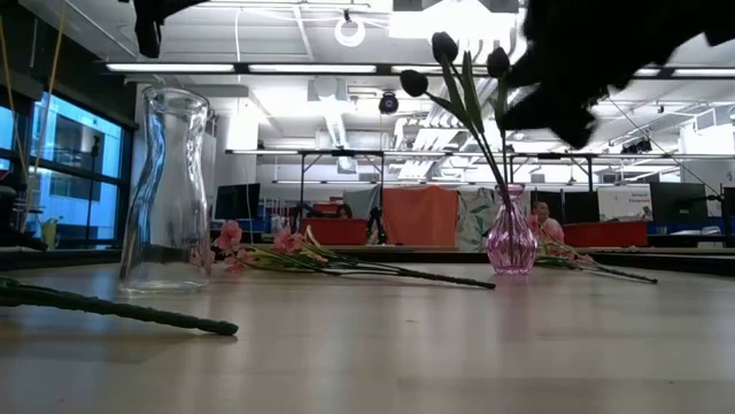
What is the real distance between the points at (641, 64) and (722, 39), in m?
0.099
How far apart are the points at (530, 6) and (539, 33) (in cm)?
2.6
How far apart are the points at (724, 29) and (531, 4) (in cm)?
15.5
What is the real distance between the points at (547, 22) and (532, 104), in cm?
8.0
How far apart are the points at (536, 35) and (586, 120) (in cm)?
9.5
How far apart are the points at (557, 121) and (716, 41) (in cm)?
16.0
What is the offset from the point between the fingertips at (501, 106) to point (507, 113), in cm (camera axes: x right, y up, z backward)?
1.2, 0.0, -2.0
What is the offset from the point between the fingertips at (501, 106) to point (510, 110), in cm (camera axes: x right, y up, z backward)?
1.5, 0.2, -2.1
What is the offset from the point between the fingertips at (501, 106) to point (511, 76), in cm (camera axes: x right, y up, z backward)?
0.0, 1.6, 2.0
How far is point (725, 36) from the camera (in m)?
0.309
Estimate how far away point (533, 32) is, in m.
0.342
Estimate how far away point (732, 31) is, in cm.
30.4
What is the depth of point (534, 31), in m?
0.340
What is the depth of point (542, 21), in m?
0.328
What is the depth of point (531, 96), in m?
0.315
